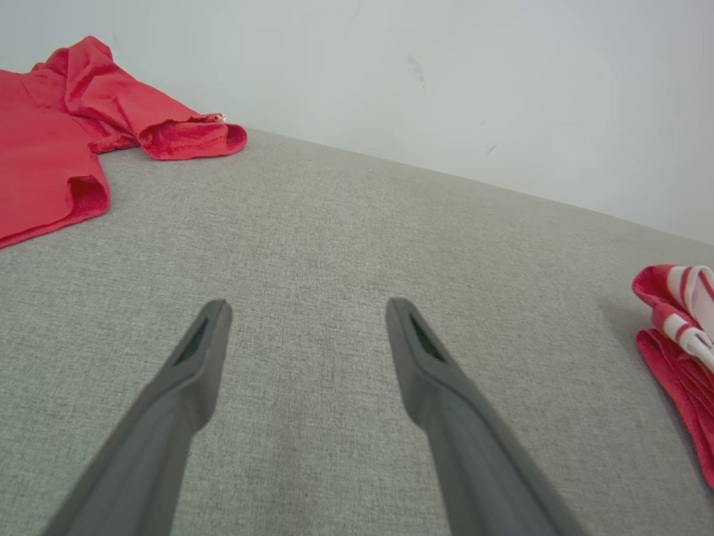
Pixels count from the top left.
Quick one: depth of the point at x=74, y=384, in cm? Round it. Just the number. 14
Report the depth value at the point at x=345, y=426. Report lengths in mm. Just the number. 172
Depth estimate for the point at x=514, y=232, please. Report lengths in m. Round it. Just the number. 0.36
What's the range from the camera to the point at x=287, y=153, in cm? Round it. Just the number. 38
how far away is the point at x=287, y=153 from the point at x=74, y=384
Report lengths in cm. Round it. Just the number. 29
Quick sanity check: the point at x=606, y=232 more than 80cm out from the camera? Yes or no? no
